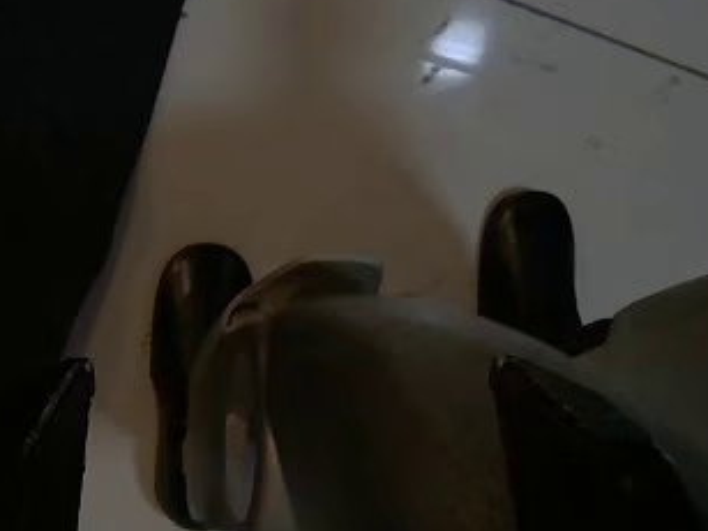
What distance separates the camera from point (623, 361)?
492 mm

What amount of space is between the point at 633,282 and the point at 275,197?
0.897 ft

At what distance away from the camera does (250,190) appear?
0.603m

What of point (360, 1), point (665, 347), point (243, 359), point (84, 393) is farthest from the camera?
point (360, 1)

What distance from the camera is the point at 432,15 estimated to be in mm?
644

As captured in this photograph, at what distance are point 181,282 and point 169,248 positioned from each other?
0.026m

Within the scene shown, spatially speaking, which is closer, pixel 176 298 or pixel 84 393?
pixel 84 393

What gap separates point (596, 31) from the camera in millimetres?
683

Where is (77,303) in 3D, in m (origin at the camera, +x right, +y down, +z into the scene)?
(-0.175, 0.024, 0.566)

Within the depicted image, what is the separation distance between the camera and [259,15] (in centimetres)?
60.6

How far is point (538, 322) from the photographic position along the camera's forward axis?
62.9 cm

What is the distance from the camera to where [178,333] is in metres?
0.574

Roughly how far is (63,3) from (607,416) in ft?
1.733

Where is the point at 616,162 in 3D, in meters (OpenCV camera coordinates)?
(0.185, -0.073, 0.694)

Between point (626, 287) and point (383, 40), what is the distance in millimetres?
250

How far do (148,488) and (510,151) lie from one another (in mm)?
341

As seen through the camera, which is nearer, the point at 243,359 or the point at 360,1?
the point at 243,359

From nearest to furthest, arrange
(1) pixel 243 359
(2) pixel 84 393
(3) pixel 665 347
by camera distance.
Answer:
1. (2) pixel 84 393
2. (1) pixel 243 359
3. (3) pixel 665 347

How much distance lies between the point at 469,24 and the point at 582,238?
0.173m

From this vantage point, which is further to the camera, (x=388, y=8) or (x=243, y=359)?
(x=388, y=8)

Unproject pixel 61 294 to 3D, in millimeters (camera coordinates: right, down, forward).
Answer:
(-184, 18, 562)

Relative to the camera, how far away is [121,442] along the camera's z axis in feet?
1.943

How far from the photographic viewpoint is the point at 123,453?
594 mm
